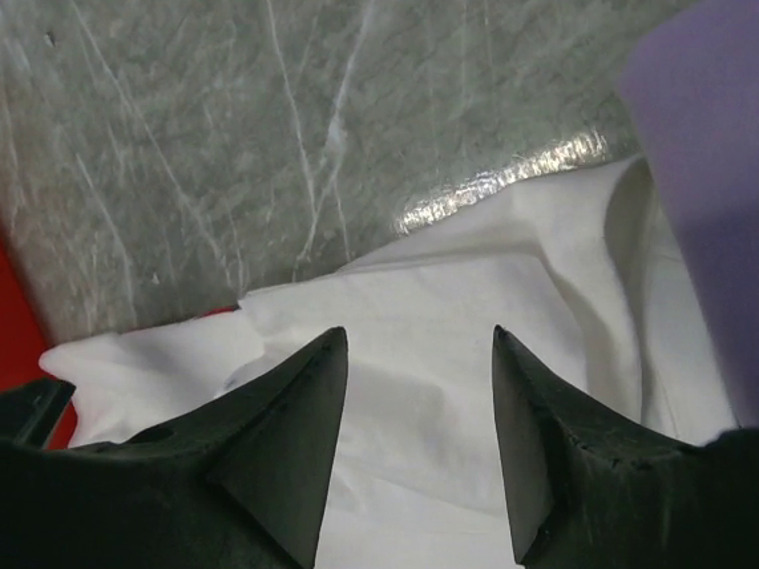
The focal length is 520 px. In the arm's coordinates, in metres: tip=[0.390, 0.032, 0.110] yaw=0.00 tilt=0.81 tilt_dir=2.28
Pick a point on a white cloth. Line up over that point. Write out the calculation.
White cloth: pixel (568, 259)
Going straight down, the gripper lands at: (528, 279)
Gap right in the picture ≈ 0.015 m
Gap up in the picture ≈ 0.010 m
Picture right, in the arm's axes = (cos(yaw), sin(yaw)) = (cos(0.00), sin(0.00)) = (1.000, 0.000)
Picture up, in the arm's axes = (-sin(yaw), cos(yaw)) = (0.000, 1.000)
Move = gap right * picture right + gap up * picture up = 0.015 * (1.000, 0.000) + 0.010 * (0.000, 1.000) = (0.015, 0.010) m
Target = tip + move = (0.390, 0.032) + (0.015, 0.010) = (0.405, 0.042) m
Length of the move = sqrt(0.015^2 + 0.010^2) = 0.018 m
Lined up before the move (within 0.02 m)? 0.018 < 0.02, so yes
